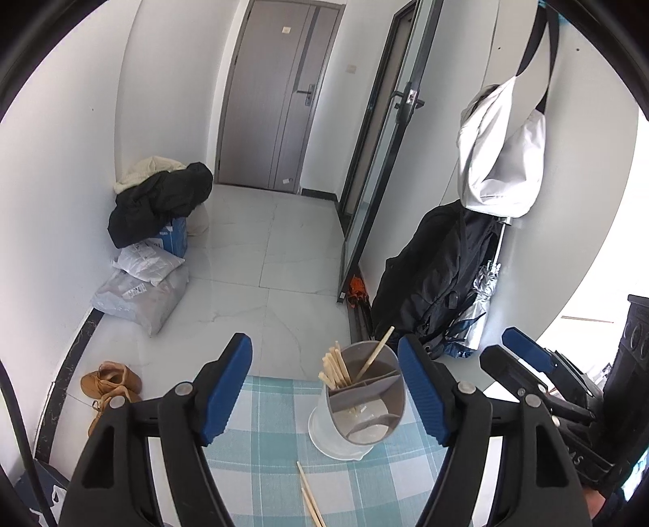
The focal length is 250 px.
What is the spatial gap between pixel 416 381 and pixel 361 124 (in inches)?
84.38

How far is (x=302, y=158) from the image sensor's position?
2.19 meters

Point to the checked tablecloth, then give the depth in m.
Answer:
(260, 465), 0.282 m

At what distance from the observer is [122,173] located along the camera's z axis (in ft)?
2.61

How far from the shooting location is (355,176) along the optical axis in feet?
6.57

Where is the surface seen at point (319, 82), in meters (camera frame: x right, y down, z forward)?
(-0.035, -1.719, 1.726)

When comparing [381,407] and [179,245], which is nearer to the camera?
[381,407]

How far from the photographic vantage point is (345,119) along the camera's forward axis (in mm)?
1961

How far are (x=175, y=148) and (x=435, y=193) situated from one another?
5.259 feet

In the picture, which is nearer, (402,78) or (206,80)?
(402,78)

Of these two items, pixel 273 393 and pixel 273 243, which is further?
pixel 273 243

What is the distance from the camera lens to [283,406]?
0.38 meters

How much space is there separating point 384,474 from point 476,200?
0.49m

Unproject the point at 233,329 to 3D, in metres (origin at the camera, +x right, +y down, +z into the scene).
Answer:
(-0.379, 0.221, 0.982)

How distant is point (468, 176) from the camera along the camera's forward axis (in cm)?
36.5

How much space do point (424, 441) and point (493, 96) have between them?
2.146 ft

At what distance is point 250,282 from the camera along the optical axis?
4.042 ft

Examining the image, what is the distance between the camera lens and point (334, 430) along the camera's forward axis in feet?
0.84
